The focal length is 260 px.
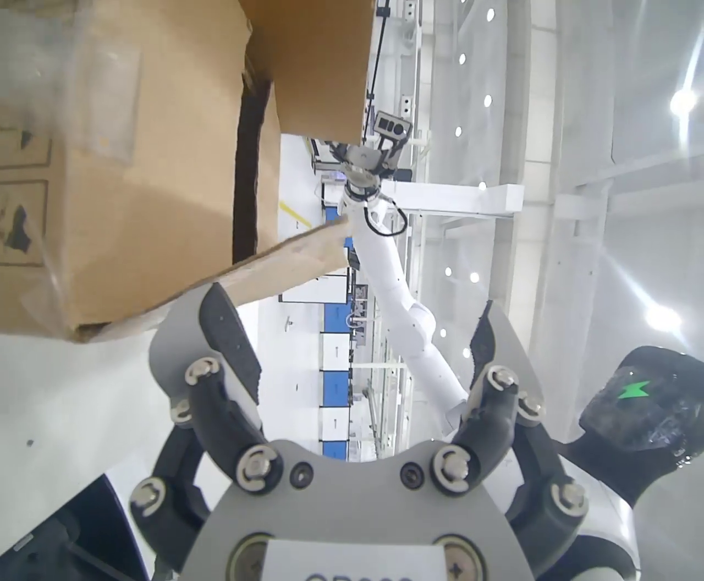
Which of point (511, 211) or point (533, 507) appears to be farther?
point (511, 211)

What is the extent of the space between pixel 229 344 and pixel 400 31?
23.243 feet

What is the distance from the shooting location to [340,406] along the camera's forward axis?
18.801 ft

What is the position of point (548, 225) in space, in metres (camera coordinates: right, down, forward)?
(3.302, -1.119, 4.433)

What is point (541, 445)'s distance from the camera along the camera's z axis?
0.237 feet

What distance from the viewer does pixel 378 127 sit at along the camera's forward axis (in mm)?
455

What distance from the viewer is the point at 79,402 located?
242 mm

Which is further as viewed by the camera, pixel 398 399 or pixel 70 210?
pixel 398 399

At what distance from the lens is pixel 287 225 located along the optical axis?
344.0 centimetres

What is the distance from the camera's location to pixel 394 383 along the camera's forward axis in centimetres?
619.2

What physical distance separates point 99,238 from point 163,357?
2.68 inches

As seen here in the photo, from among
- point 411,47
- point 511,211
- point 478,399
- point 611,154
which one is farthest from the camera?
point 411,47

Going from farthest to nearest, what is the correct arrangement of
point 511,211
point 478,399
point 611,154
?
point 511,211 → point 611,154 → point 478,399

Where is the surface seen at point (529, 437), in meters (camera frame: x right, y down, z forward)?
(0.050, 0.043, 0.074)

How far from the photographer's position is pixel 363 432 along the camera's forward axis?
6249 mm

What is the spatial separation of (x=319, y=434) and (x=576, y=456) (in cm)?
604.4

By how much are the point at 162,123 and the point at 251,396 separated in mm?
150

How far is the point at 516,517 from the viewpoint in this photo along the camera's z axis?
2.44 inches

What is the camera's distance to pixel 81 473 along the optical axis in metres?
0.238

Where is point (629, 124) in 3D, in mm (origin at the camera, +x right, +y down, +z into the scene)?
(3538, -2170, 3030)

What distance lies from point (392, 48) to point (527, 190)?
3.873 m

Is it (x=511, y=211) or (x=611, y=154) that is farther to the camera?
(x=511, y=211)

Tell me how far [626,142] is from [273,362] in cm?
529.4
